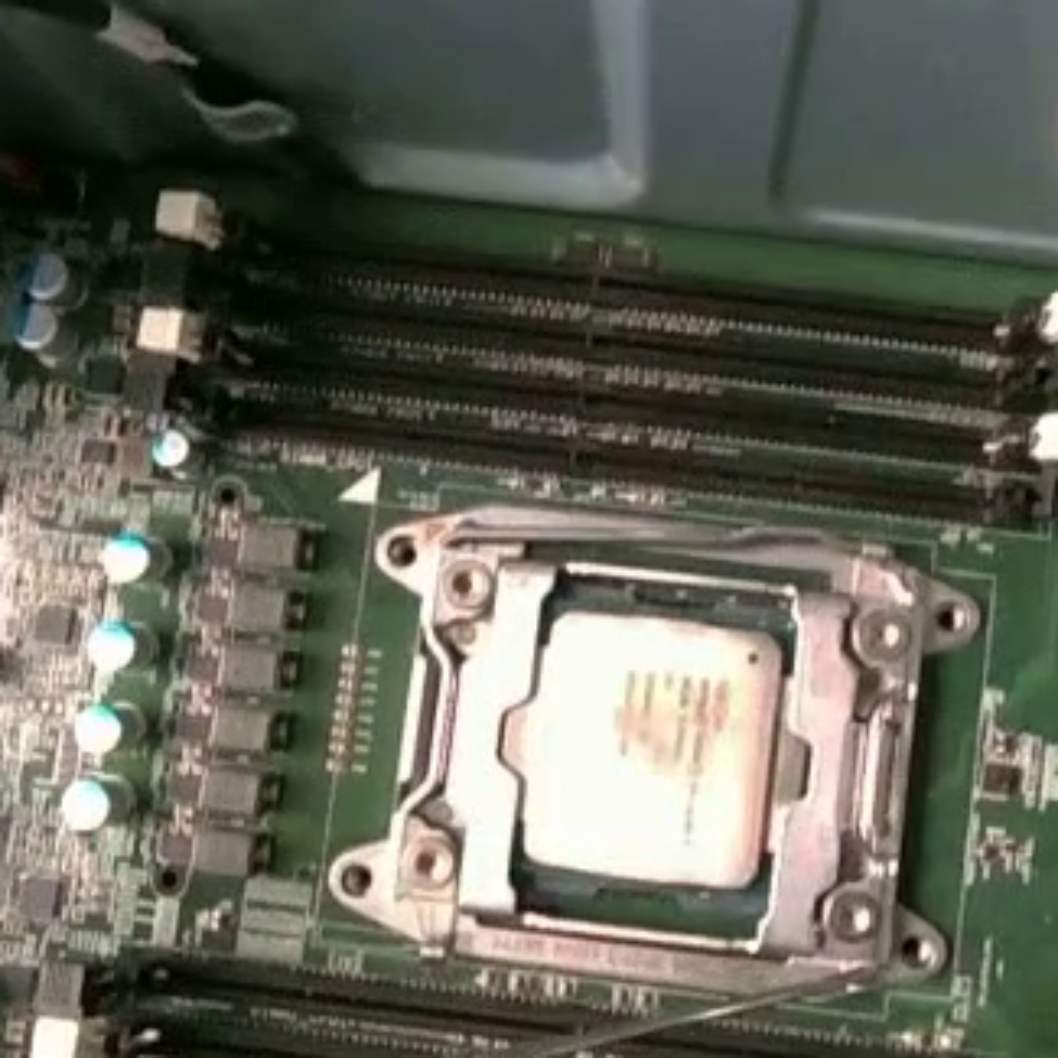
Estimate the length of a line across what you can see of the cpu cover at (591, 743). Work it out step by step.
Actual span ≈ 8.4 cm
Opposite edges: (404, 723), (906, 778)
Span in the image = √((906 − 404)² + (778 − 723)²) = 505 px
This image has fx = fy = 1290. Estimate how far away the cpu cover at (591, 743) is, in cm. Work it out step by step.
Distance from the camera = focal length × actual span ÷ span in the image = 1290 × 8.4 ÷ 505 = 21.5 cm
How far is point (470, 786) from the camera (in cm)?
21.1
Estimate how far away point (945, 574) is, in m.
0.221
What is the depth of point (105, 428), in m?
0.224
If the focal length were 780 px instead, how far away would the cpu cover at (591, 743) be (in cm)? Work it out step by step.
Distance from the camera = focal length × actual span ÷ span in the image = 780 × 8.4 ÷ 505 = 13.0 cm
